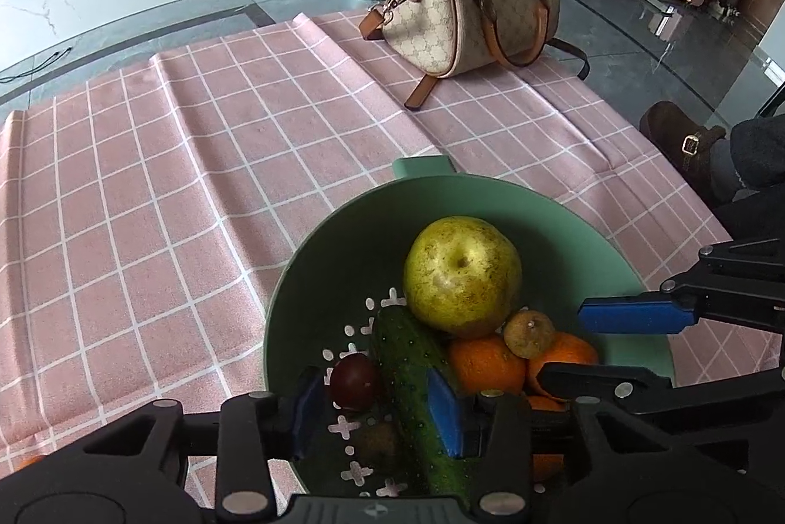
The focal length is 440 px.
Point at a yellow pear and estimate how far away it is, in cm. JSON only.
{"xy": [461, 276], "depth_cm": 19.8}
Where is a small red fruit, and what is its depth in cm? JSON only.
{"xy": [354, 382], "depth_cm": 21.7}
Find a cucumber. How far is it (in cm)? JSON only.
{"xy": [411, 367], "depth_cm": 20.4}
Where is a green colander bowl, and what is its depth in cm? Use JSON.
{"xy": [490, 197], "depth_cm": 22.8}
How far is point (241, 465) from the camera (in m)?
0.072
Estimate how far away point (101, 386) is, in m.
0.213
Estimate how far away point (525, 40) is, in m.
0.404
